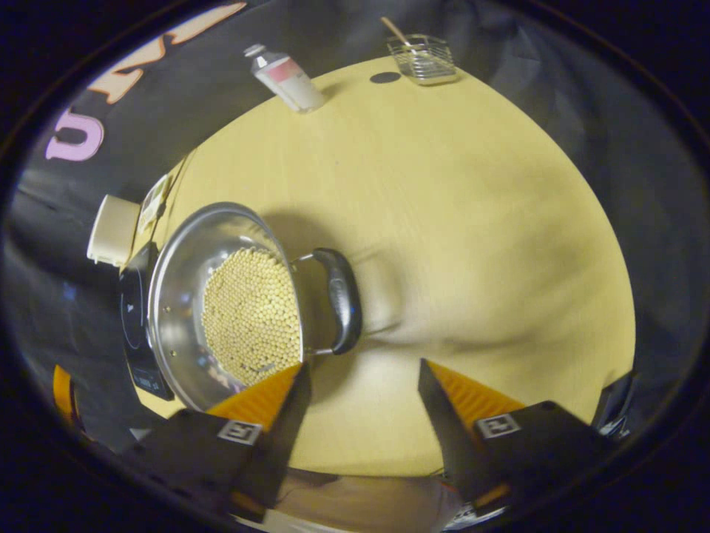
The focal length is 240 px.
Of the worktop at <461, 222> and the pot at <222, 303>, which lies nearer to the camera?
The worktop
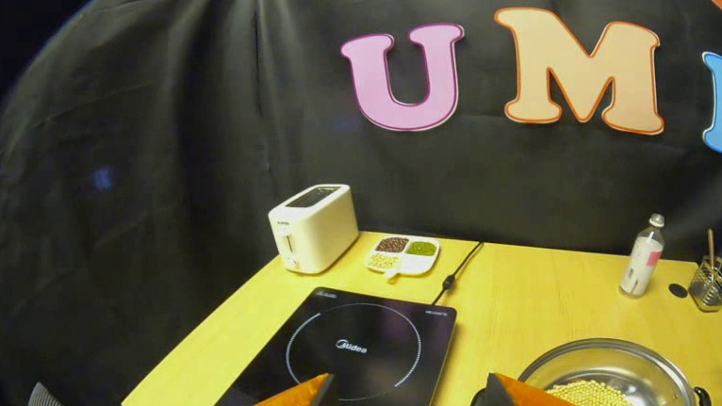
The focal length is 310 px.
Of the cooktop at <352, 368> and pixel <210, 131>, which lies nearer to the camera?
The cooktop at <352, 368>
